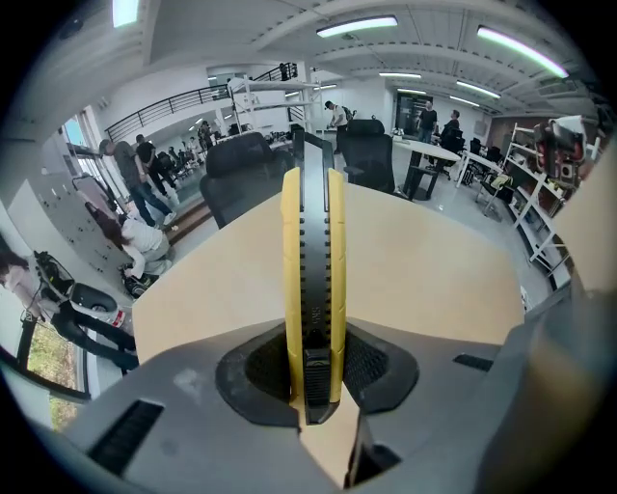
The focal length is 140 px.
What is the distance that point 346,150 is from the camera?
1163 millimetres

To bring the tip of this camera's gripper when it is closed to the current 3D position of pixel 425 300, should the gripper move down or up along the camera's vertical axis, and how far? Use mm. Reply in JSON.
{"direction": "down", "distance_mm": 73}

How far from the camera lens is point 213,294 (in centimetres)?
34.3

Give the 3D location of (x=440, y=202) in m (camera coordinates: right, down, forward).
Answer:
(2.092, -0.735, 1.894)

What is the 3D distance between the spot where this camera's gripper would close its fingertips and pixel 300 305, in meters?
0.05

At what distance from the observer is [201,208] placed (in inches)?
86.15

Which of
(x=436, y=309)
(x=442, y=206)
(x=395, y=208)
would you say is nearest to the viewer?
(x=436, y=309)

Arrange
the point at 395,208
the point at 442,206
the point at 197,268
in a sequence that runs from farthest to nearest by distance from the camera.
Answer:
the point at 442,206 > the point at 395,208 > the point at 197,268

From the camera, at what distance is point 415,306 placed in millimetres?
278

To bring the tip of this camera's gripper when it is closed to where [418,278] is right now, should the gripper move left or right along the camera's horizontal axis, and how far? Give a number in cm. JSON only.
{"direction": "right", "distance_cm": 26.3}

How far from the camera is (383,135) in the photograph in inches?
42.96

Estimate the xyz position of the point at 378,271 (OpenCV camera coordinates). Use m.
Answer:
(0.167, 0.063, 0.351)

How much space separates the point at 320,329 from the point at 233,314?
1.089 ft

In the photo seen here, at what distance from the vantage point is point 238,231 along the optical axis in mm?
505

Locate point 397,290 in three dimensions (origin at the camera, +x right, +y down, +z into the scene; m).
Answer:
(0.201, 0.105, 0.310)

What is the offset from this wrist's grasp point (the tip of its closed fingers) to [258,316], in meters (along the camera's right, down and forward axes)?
(-0.130, 0.106, 0.192)

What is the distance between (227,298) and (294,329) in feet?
1.17

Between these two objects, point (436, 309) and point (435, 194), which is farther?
point (435, 194)

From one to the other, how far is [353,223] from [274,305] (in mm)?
351

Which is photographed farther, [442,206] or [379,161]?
[442,206]

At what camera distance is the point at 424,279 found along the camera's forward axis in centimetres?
31.6

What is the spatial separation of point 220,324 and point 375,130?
1.68 meters

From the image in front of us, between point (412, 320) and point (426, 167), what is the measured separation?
4.36m

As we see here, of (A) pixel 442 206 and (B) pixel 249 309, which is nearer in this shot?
(B) pixel 249 309

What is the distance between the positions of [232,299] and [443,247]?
2.077 feet

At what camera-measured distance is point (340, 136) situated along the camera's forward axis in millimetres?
1128

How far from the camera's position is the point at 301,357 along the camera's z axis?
0.217 ft
